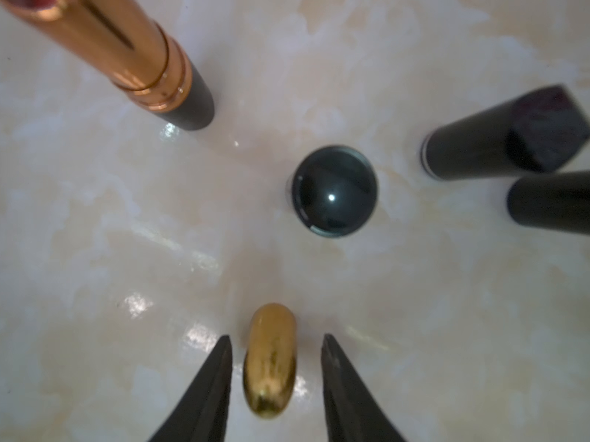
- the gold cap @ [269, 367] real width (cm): 1.6
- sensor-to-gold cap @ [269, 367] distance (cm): 7.5
